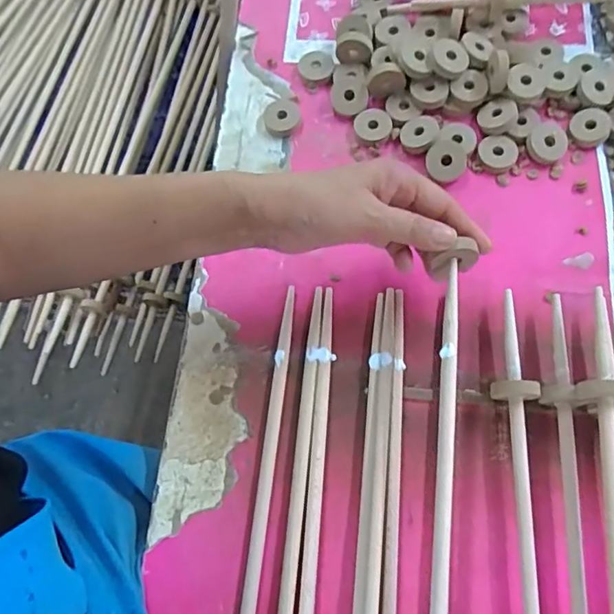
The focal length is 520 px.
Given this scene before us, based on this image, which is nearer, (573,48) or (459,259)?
(459,259)

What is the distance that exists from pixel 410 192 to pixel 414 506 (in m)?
0.226

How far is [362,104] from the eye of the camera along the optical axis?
19.23 inches

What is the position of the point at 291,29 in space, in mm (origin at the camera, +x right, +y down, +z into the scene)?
(-13, -275, 539)

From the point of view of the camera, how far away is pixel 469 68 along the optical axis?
18.48 inches

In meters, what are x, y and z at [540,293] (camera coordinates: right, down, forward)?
(0.192, -0.011, 0.412)

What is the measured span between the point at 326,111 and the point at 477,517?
1.240 feet

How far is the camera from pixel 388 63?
469 mm

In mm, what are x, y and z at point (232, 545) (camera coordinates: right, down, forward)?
(-52, 173, 379)

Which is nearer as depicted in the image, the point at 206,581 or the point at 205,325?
the point at 206,581

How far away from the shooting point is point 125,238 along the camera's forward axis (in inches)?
13.80

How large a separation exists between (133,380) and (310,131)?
802mm

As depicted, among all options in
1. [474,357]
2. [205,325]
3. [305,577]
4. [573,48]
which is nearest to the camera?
[305,577]

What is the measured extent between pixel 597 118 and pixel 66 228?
0.435 metres

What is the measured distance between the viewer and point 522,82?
454 millimetres

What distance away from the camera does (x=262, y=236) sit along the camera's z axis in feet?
1.191

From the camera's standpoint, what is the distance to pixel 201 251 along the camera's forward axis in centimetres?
37.1

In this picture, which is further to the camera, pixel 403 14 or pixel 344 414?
pixel 403 14

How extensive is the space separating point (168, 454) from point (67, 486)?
0.257 feet

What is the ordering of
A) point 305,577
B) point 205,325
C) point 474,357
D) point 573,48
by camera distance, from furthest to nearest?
1. point 573,48
2. point 205,325
3. point 474,357
4. point 305,577

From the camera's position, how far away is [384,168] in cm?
35.4

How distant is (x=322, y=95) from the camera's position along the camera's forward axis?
1.660ft

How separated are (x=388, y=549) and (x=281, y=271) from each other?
0.763ft
